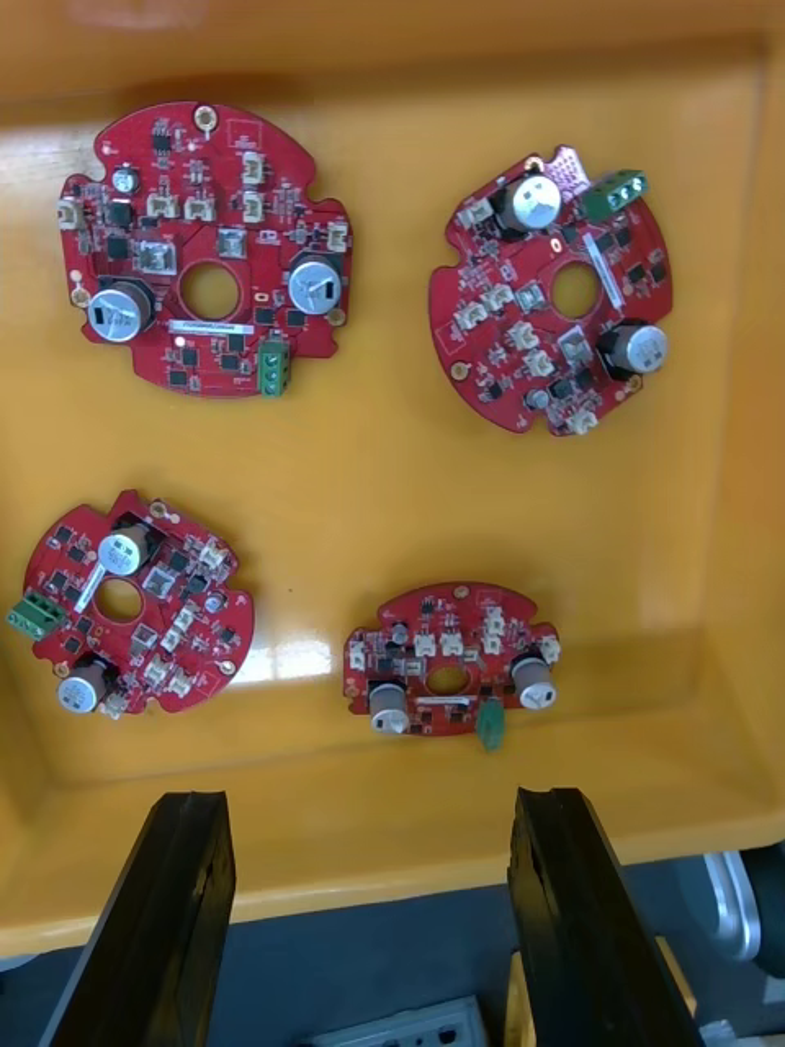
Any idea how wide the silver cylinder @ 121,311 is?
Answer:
Roughly 20 millimetres.
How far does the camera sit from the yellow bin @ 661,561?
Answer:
Roughly 276 millimetres.
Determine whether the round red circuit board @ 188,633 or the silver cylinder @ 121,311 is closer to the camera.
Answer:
The silver cylinder.
